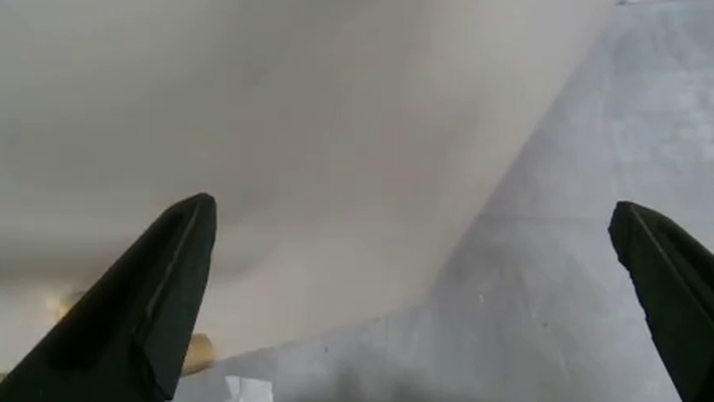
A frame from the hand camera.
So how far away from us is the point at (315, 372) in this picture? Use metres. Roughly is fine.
0.75 metres
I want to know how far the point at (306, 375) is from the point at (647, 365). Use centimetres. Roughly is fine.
45 centimetres
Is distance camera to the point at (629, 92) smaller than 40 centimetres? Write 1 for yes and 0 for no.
0
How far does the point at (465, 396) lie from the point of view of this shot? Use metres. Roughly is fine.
0.67 metres
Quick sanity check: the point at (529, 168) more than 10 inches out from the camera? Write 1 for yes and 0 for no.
1
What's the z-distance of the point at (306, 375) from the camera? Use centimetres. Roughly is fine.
75 centimetres
